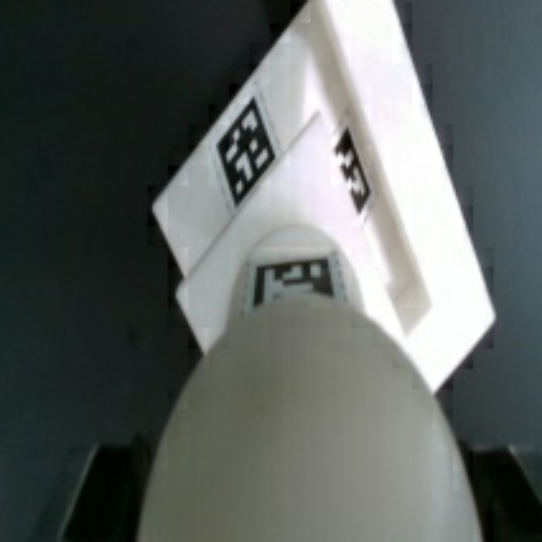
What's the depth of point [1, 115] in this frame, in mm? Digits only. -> 179
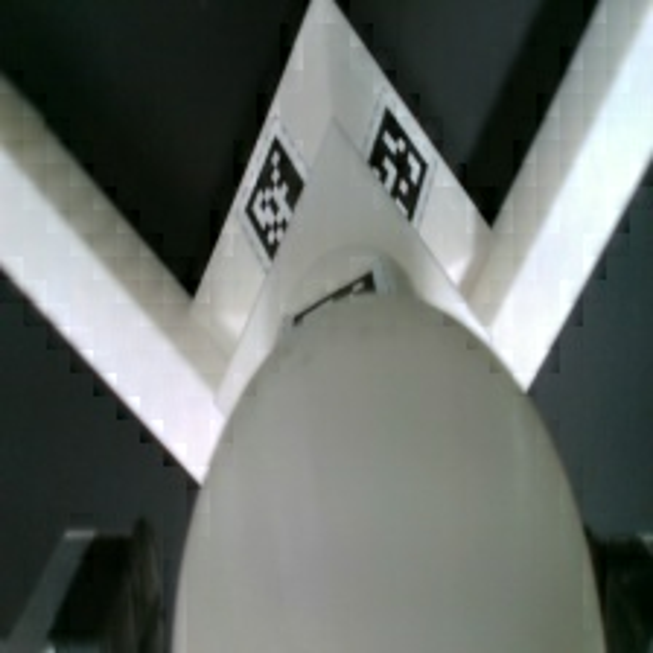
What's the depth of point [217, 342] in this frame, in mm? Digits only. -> 177
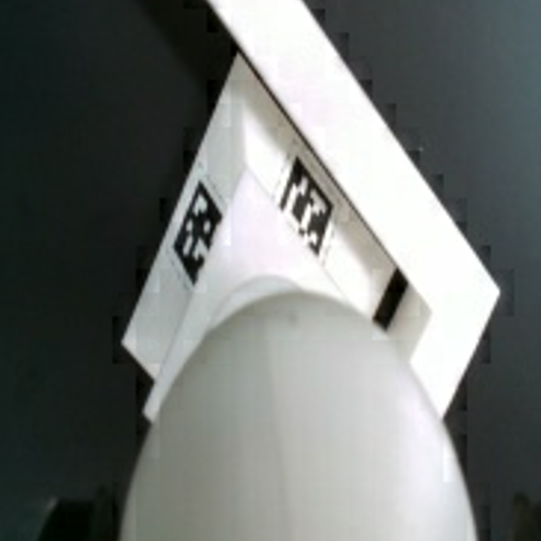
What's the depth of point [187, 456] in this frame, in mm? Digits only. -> 78
